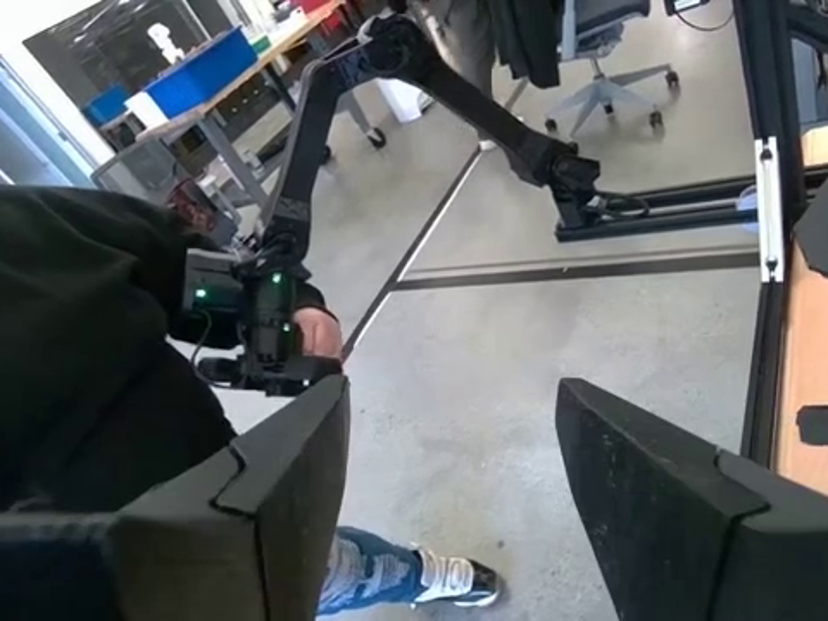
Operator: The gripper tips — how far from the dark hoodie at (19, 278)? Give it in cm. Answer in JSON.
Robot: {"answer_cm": 44.5}
